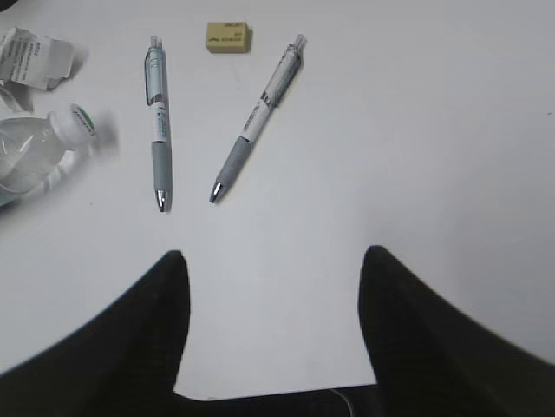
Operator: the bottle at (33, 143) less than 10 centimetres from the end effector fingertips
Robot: no
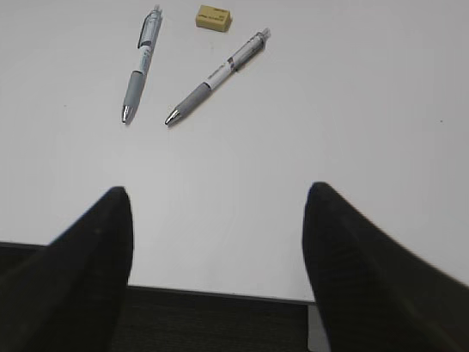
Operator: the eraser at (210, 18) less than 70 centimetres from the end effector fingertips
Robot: yes
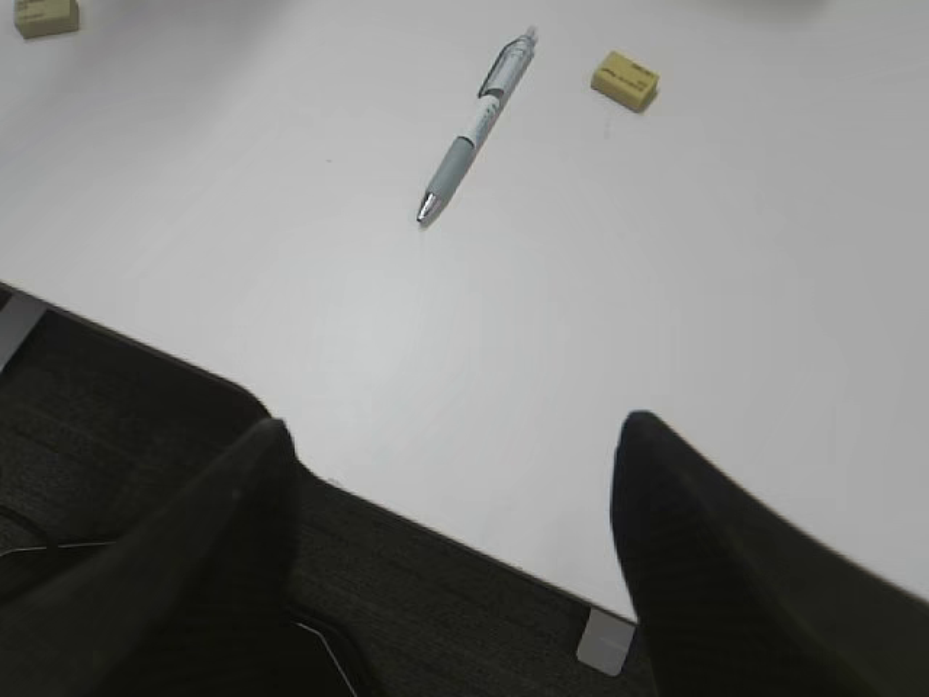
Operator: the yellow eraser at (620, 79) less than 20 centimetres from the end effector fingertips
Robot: no
